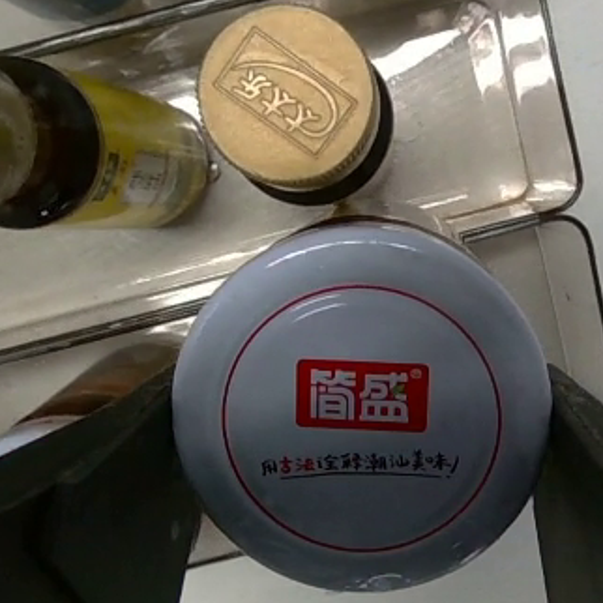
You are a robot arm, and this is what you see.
The breadth of the gold cap seen at x=289, y=96 is about 28 mm.
From the viewpoint of this photo, the gold cap seen at x=289, y=96 is 114 mm away.
